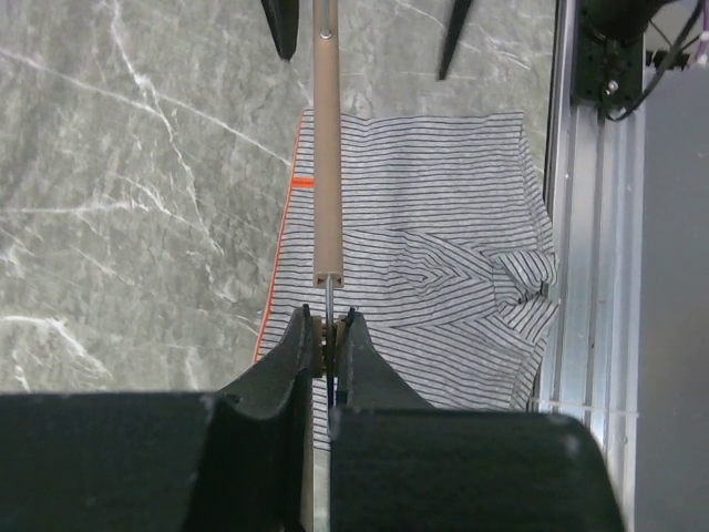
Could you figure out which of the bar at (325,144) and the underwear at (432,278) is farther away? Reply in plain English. The underwear is more distant.
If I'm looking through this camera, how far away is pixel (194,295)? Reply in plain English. Close to 16.2 inches.
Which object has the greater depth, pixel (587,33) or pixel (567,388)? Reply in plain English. I'd go with pixel (587,33).
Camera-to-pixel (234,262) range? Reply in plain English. 16.5 inches, roughly.
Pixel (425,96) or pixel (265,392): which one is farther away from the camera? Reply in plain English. pixel (425,96)
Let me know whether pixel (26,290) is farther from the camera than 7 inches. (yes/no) Yes.
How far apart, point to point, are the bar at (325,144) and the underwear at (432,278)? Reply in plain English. It comes to 10.4 inches.
